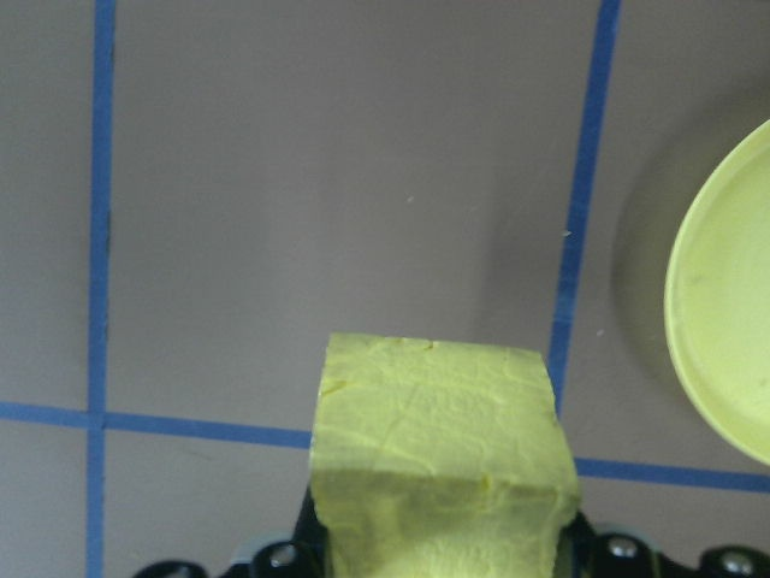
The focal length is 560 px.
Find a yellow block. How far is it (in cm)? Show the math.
Position in the image: (442, 469)
Endpoints: (311, 455), (570, 455)
Apparent size = 570 - 311 = 259 px
Physical size ≈ 5.6 cm
Depth = focal length * physical size / apparent size = 560 * 5.6 / 259 = 12.1 cm
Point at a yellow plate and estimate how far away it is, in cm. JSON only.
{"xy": [717, 279], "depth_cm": 27.1}
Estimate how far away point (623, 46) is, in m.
0.260
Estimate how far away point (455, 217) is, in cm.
27.7
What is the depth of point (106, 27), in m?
0.271
